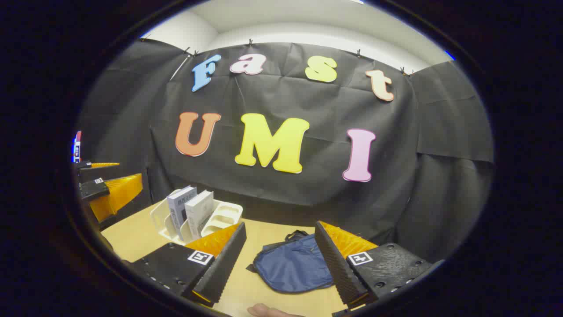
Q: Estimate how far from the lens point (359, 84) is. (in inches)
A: 24.2 inches
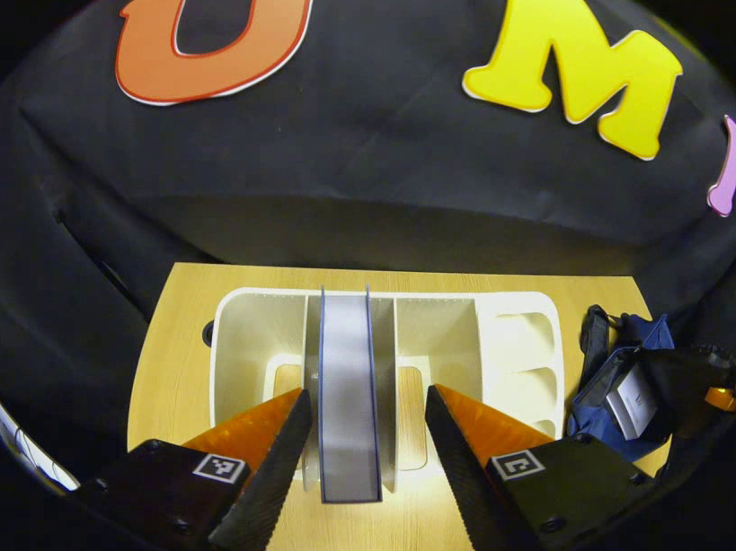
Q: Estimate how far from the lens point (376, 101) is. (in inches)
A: 9.6 inches
